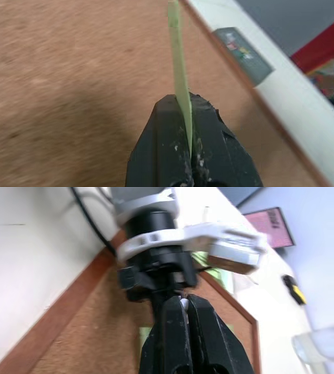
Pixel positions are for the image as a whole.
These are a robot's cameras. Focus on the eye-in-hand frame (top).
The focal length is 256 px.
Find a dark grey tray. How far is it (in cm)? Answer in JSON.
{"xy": [245, 48], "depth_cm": 37.7}
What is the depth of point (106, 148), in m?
0.114
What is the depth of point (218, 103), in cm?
20.4
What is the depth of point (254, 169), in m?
0.063
